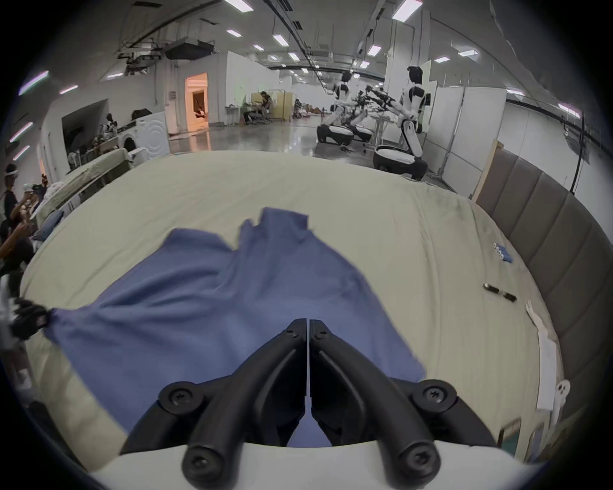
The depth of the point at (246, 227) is 0.326 m.
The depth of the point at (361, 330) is 0.204 m.
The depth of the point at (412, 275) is 0.280 m.
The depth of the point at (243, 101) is 5.508 m.
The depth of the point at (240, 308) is 0.210 m.
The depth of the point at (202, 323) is 0.188 m.
